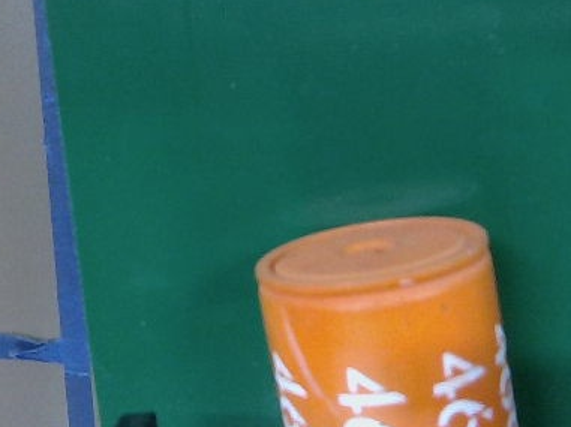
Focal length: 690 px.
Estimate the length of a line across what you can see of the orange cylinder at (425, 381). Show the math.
True span ~ 4.4 cm
Edges: (280, 403), (507, 369)
Apparent span = sqrt((507 - 280)**2 + (403 - 369)**2) = 230 px
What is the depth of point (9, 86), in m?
0.235
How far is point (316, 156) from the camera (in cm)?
15.2
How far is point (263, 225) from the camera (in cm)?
15.6
